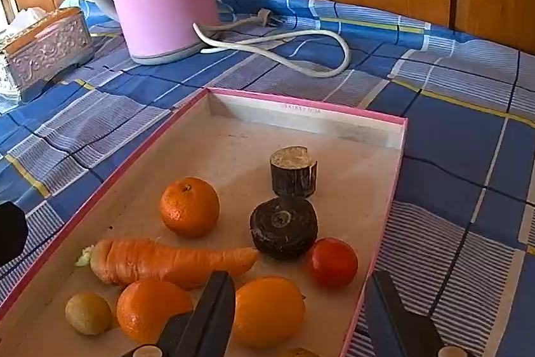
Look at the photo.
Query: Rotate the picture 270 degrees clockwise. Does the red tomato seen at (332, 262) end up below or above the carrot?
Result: above
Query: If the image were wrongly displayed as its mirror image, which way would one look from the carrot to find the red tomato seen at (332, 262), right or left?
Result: left
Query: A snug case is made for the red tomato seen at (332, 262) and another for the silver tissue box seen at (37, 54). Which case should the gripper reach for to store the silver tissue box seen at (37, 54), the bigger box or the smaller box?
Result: the bigger box
